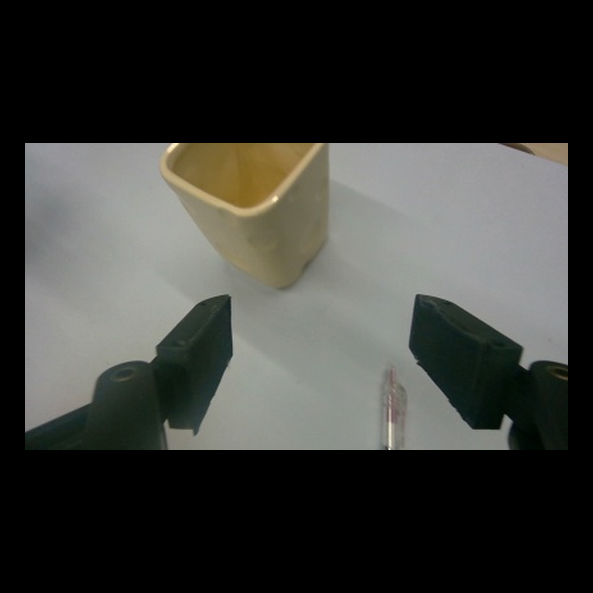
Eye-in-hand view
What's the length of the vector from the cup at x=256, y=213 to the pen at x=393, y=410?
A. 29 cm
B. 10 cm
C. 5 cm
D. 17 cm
D. 17 cm
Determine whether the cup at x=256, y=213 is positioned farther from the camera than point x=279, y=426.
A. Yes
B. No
B. No
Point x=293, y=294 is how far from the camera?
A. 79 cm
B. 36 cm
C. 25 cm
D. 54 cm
C. 25 cm
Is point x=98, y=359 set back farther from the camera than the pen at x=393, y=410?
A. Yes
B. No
A. Yes
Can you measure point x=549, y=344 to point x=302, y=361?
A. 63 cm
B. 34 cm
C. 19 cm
C. 19 cm
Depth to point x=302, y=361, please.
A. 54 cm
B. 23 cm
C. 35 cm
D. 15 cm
B. 23 cm
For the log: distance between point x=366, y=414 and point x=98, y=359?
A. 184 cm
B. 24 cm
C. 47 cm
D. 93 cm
B. 24 cm
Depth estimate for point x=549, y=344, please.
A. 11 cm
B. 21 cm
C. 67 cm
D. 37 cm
B. 21 cm
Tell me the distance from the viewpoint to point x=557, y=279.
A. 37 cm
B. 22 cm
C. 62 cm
B. 22 cm
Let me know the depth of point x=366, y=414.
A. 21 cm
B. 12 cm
A. 21 cm
